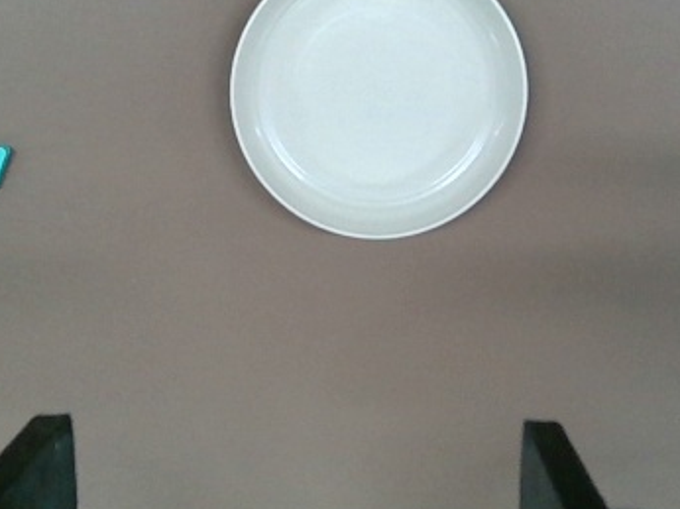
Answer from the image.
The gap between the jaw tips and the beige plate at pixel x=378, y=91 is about 38.0 centimeters.
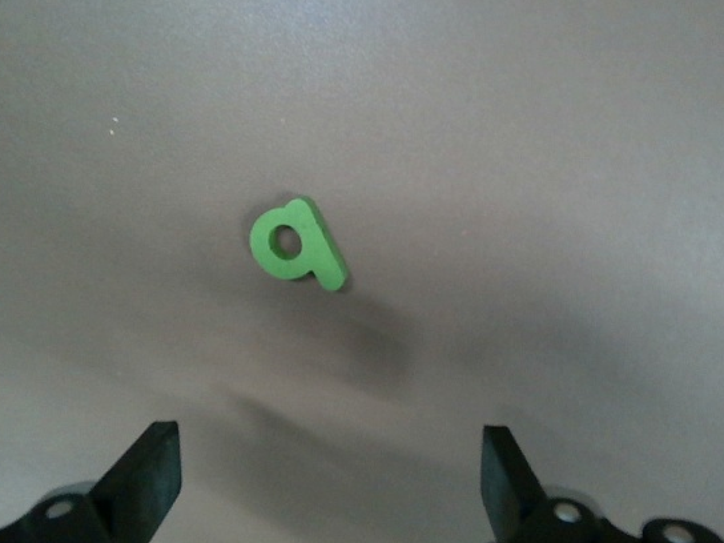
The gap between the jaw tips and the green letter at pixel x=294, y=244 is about 6.4 centimeters.
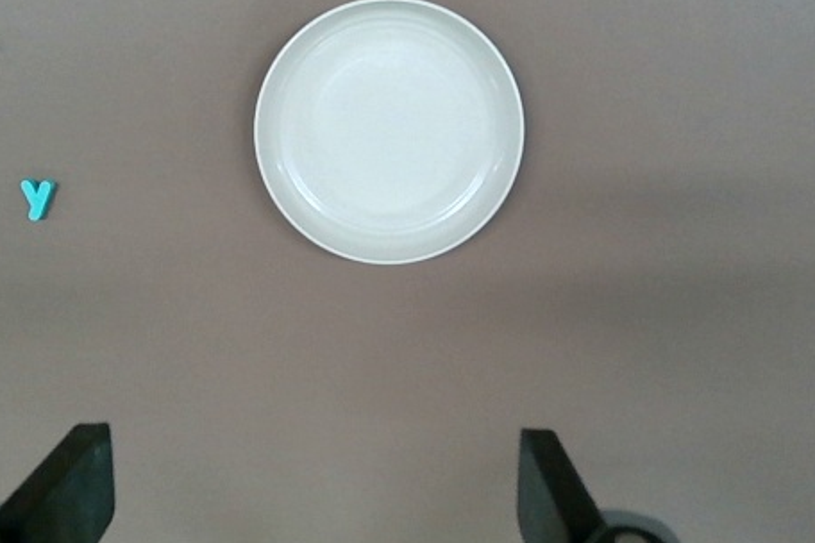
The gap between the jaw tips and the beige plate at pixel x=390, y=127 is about 38.2 centimeters.
